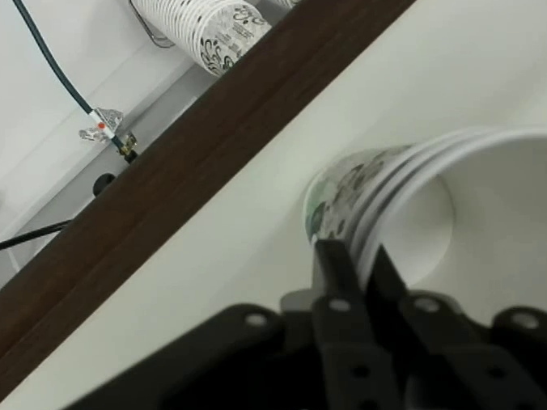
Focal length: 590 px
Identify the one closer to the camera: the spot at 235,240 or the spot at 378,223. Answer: the spot at 378,223
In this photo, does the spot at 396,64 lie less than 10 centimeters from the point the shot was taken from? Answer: no
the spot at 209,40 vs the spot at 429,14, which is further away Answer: The spot at 209,40 is further.
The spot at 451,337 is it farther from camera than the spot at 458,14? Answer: no
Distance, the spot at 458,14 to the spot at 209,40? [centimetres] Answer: Estimated: 42.3 centimeters.
